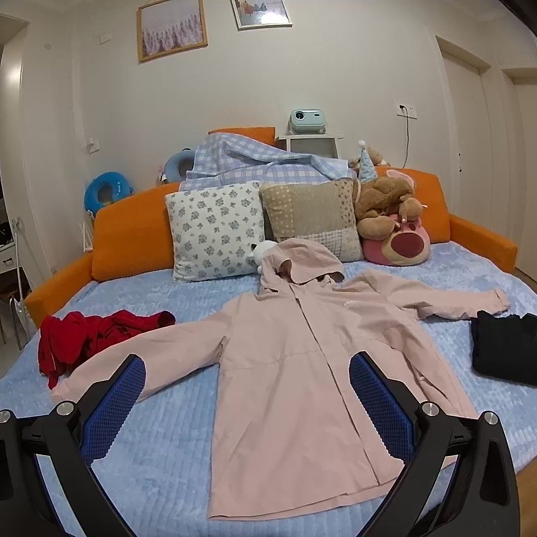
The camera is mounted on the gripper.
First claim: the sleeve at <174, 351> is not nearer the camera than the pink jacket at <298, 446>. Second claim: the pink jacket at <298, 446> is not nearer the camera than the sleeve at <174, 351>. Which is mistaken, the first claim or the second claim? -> the second claim
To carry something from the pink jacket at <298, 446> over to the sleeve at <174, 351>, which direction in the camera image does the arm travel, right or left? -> left
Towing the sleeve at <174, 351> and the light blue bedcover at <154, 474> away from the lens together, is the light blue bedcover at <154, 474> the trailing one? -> yes
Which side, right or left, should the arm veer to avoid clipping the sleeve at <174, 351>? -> right
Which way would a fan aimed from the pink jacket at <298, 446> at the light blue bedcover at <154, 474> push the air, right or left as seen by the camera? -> left
